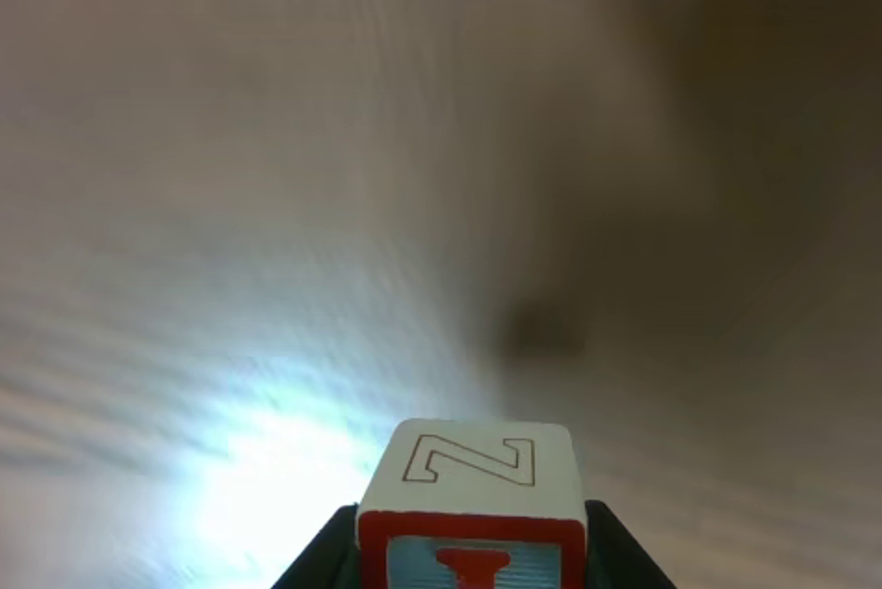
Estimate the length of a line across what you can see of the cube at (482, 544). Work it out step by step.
True size ≈ 2.9 cm
Edges: (359, 544), (585, 544)
Apparent size = 585 - 359 = 226 px
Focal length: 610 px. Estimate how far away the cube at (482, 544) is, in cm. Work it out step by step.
Distance from the camera = focal length × true size / apparent size = 610 × 2.9 / 226 = 7.8 cm
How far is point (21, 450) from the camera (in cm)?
16.1
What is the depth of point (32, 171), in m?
0.15
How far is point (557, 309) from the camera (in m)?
0.15
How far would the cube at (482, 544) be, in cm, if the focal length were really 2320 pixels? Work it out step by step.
Distance from the camera = focal length × true size / apparent size = 2320 × 2.9 / 226 = 29.8 cm
